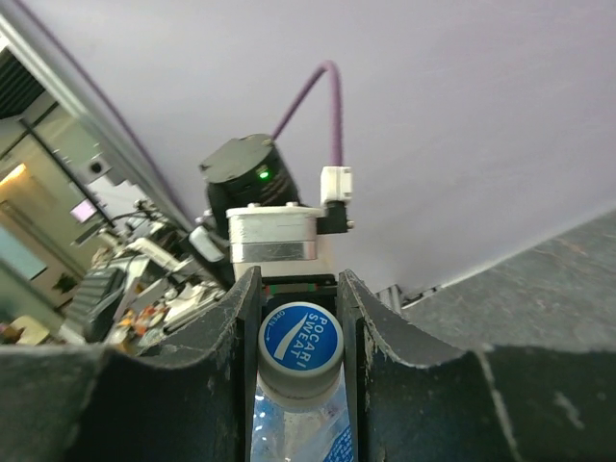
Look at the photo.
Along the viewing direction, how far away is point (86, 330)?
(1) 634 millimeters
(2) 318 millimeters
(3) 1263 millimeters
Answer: 1
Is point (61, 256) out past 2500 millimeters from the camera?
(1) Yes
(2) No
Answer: 1
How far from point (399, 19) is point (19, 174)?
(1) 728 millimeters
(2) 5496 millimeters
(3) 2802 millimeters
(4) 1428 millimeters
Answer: 2
